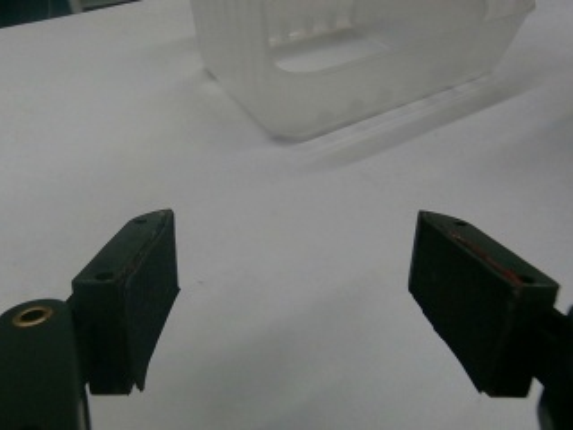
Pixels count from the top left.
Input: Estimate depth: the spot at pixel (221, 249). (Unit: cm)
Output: 18.7cm
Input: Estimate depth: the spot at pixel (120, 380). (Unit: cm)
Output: 6.9cm
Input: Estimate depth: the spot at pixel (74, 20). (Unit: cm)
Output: 34.8cm
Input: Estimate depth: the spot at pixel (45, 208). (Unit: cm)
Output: 19.7cm
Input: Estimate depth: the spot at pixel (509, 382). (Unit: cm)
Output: 7.6cm
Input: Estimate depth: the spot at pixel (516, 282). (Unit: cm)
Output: 7.1cm
